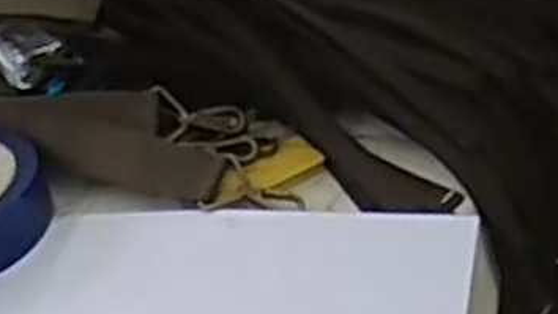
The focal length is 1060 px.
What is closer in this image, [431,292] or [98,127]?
[431,292]

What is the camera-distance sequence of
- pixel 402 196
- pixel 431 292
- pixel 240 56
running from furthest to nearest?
pixel 240 56 → pixel 402 196 → pixel 431 292

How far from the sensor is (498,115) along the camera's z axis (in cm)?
68.3

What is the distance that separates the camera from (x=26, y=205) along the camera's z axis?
671 mm

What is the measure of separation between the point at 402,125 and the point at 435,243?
4.28 inches

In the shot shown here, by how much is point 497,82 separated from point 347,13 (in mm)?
107

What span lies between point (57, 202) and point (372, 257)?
0.741 feet

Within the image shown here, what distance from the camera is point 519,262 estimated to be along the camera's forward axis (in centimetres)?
66.8

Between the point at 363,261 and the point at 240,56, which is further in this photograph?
the point at 240,56

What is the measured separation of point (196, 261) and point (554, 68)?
0.903 feet

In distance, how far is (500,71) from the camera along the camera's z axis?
0.68 meters

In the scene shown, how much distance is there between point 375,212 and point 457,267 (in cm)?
8.1

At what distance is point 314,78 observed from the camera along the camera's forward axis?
68.9cm

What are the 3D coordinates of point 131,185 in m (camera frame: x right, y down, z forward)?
(-0.093, 0.018, 0.688)

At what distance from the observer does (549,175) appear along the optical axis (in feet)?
2.33

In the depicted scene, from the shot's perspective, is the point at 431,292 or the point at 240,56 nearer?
the point at 431,292

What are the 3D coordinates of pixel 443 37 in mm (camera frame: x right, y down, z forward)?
(107, -78, 686)

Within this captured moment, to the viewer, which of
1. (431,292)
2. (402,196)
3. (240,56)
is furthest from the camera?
(240,56)

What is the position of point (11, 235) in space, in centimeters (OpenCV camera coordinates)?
(-16.2, 4.8, 66.1)

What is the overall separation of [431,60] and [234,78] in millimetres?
136

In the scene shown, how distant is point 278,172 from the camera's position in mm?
688

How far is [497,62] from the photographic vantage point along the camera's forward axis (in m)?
0.68

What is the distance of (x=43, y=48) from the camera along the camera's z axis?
72.3 cm
